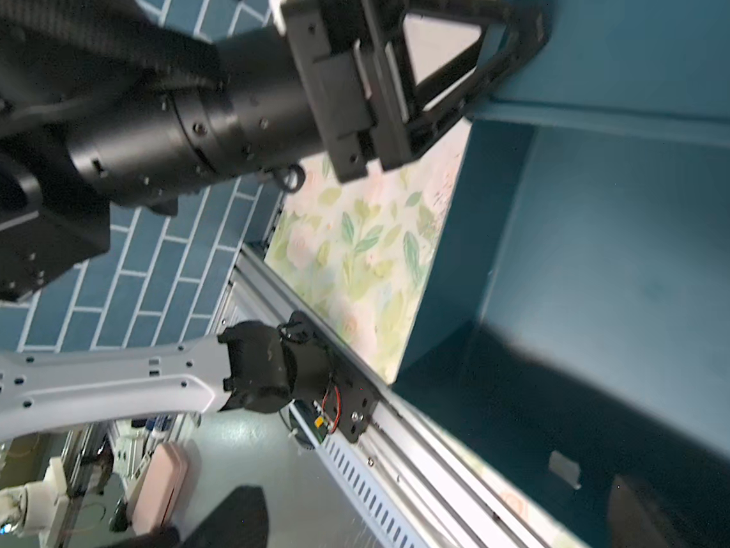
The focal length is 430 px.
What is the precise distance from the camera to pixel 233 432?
2.403 ft

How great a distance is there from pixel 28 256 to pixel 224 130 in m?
0.105

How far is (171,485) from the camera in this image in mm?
797

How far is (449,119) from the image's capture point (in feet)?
0.589

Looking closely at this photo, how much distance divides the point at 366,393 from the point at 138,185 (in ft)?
1.234

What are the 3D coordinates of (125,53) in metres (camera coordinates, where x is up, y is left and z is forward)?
(0.073, 0.083, 0.163)

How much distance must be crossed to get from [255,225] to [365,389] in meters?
0.399

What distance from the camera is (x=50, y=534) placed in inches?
43.48

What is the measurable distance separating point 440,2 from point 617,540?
174 mm

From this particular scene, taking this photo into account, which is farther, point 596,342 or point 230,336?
point 230,336

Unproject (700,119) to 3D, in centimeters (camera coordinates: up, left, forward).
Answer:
(5.2, -12.2, 13.8)

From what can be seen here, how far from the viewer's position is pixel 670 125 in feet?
0.463

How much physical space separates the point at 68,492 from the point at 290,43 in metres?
1.291

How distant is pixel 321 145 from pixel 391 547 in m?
0.440

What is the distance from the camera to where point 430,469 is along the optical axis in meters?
0.459

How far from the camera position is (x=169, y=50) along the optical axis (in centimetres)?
16.8

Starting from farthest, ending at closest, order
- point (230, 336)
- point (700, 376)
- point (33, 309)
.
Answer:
1. point (33, 309)
2. point (230, 336)
3. point (700, 376)

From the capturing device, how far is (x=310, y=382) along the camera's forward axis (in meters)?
0.545

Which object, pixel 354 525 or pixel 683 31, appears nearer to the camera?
pixel 683 31

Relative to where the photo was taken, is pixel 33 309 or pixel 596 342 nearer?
pixel 596 342

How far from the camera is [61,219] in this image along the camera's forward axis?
204 millimetres

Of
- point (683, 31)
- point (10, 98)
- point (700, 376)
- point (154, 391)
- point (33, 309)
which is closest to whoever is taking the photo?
point (683, 31)

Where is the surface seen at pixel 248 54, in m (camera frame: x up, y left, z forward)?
(0.083, 0.046, 0.178)
